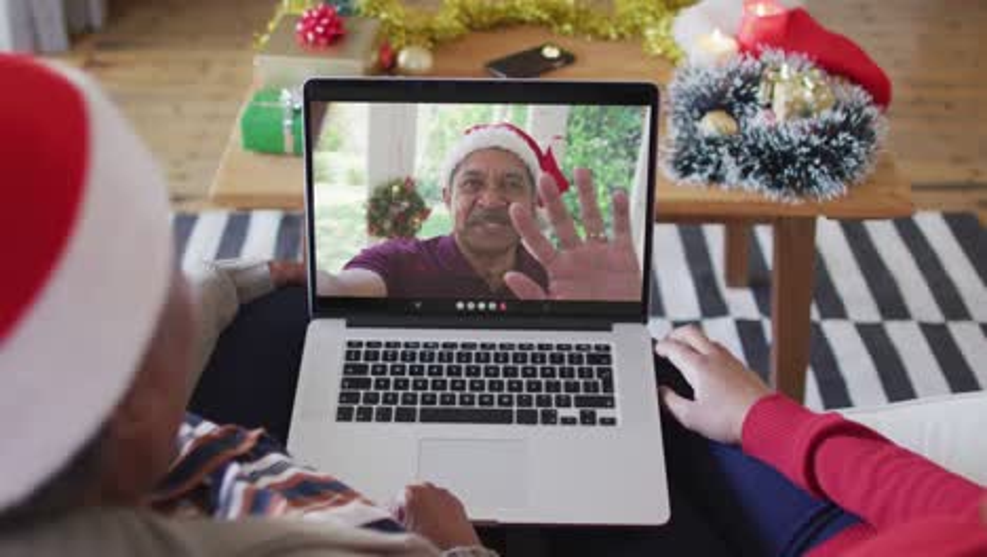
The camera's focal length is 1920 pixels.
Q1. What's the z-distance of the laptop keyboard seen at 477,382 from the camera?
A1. 1.975 metres

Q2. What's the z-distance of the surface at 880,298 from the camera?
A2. 3.079 metres

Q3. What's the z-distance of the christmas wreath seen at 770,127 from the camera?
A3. 2.342 metres

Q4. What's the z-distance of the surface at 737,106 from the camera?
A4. 2.385 metres

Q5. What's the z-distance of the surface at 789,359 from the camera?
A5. 2.605 metres

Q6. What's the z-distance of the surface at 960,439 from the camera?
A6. 2.083 metres

